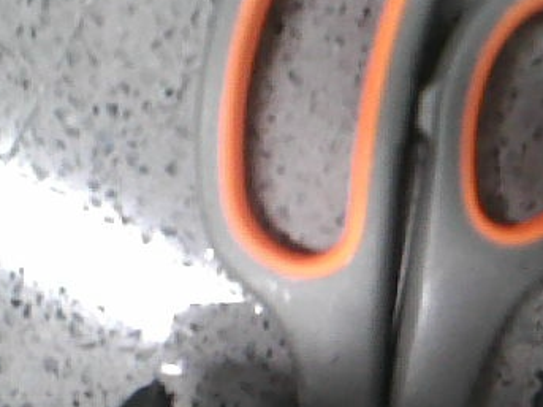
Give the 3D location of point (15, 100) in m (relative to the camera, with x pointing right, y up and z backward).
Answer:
(-0.043, 0.017, -0.137)

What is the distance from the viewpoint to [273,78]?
0.132 meters

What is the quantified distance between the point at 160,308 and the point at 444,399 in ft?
0.165

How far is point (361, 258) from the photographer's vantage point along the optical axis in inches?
4.77

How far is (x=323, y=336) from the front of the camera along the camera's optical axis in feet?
0.404

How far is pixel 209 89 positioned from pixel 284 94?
0.56 inches

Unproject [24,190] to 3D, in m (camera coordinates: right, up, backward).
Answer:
(-0.041, 0.002, -0.137)

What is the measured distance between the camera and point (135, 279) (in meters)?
0.136

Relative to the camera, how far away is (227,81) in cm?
12.4

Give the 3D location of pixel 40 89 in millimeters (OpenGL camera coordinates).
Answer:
(-38, 19, -137)

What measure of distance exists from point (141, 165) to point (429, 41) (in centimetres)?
5.3

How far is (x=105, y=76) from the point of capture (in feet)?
0.445

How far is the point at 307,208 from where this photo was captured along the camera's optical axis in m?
0.132

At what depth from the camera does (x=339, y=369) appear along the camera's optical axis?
0.404ft

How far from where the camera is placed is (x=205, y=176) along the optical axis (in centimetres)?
12.4

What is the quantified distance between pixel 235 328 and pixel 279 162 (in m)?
0.030

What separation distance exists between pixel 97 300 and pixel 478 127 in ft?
0.234

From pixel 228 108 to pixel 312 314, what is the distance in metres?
0.035
